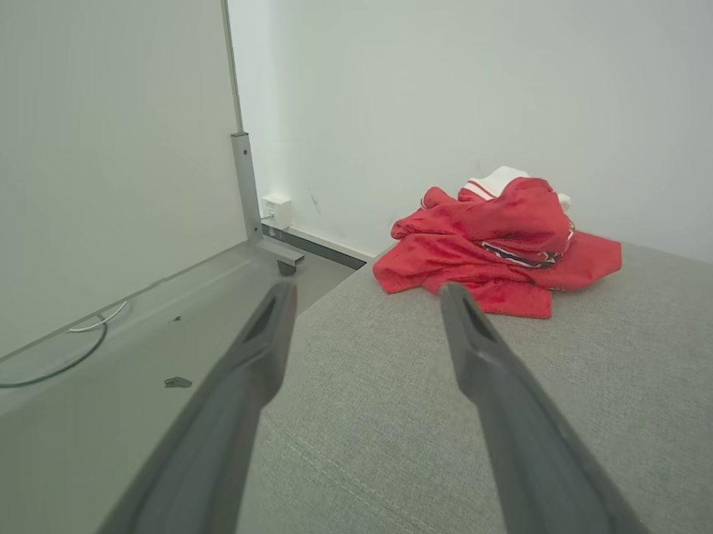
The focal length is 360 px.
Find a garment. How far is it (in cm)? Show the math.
Location: (501, 245)
Endpoints: (392, 230), (621, 258)
Apparent size = sqrt((621 - 392)**2 + (258 - 230)**2) = 231 px
True size ~ 23.6 cm
Distance = focal length * true size / apparent size = 360 * 23.6 / 231 = 36.8 cm
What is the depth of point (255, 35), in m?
0.94
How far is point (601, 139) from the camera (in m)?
0.61
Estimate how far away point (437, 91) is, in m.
0.74
